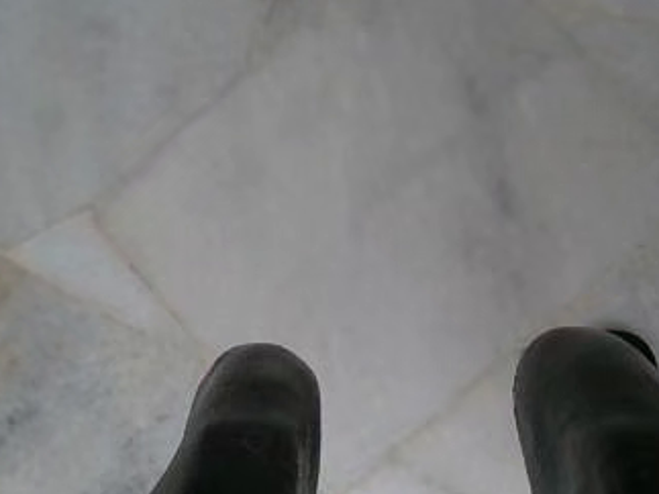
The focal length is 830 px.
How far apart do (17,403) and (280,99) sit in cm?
34.6

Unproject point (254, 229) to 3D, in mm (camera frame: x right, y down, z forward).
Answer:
(-61, -13, 702)

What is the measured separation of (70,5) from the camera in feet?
2.485

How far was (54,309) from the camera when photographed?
735 millimetres

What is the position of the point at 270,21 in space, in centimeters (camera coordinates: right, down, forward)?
(-4.8, -18.4, 71.5)

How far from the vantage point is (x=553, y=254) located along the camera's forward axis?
2.126ft

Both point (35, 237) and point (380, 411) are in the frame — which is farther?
point (35, 237)

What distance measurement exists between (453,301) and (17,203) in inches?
15.29

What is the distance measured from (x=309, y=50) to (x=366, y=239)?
16.3 centimetres

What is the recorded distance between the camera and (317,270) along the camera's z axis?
0.687 meters

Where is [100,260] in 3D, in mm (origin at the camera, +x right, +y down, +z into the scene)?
(-194, 12, 729)

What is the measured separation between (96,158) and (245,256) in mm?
158

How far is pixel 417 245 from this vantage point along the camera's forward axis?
67.1 centimetres

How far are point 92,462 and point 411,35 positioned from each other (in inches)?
17.43

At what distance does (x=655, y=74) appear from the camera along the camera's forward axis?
0.648m

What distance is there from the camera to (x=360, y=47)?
0.697m

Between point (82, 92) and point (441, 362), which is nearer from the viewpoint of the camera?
point (441, 362)

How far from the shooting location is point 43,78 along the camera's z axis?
757 mm

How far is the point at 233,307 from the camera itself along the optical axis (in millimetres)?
699

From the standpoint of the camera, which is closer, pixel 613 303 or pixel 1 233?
pixel 613 303

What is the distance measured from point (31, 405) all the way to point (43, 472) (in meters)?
0.059
